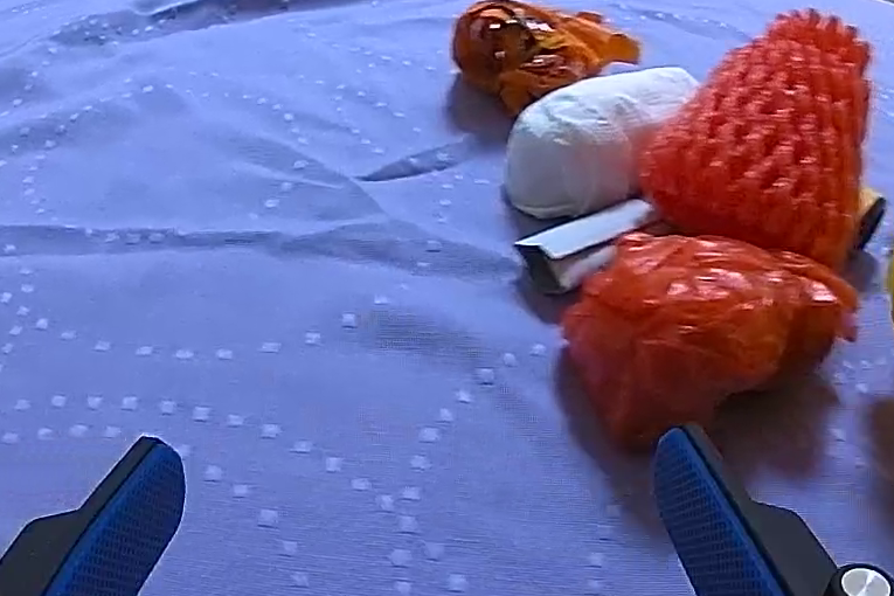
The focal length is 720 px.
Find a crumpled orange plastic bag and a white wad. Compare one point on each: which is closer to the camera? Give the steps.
Crumpled orange plastic bag: at (698, 334), depth ≈ 14.3 cm
White wad: at (580, 156), depth ≈ 19.8 cm
Depths: 14.3 < 19.8
Closer: crumpled orange plastic bag
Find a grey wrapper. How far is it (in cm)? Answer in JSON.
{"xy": [575, 245], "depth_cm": 18.8}
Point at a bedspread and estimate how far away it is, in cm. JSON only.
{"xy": [59, 228], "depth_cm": 20.5}
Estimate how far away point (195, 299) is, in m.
0.188
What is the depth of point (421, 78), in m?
0.273
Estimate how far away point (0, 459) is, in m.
0.147
